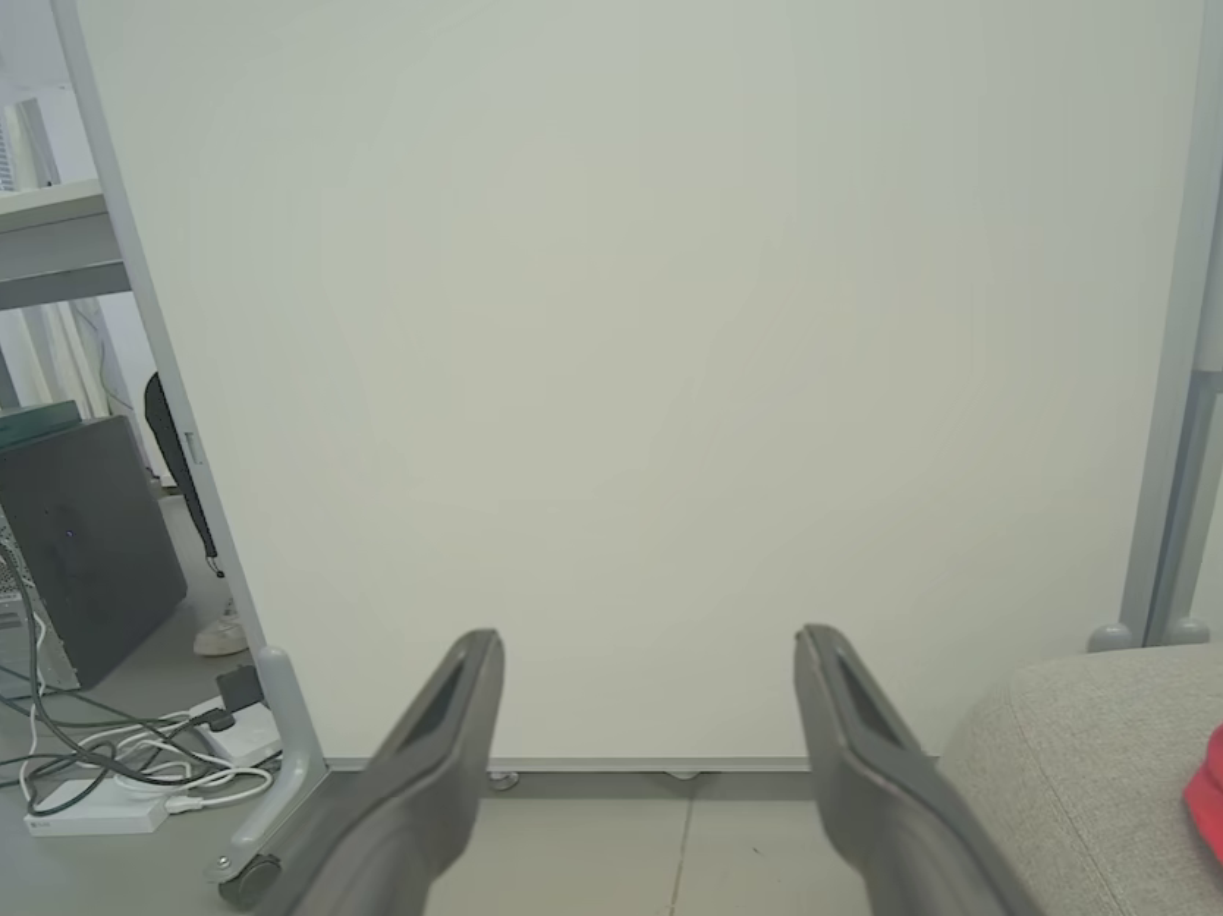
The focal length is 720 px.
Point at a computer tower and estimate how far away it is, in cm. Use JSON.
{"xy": [62, 493], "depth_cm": 132.3}
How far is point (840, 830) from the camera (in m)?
0.09
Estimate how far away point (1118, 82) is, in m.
0.55
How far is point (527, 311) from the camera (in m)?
0.67
